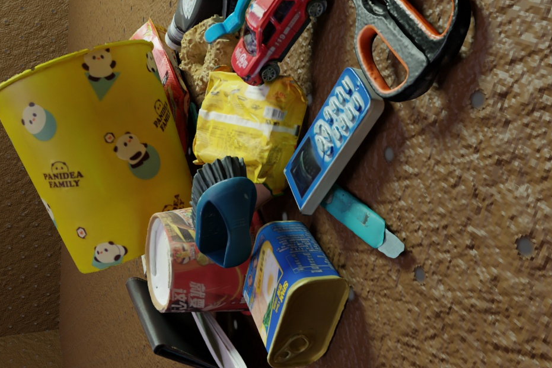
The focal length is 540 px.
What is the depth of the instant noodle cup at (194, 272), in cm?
61.7
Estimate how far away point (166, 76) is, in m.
0.809
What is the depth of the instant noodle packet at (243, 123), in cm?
53.3
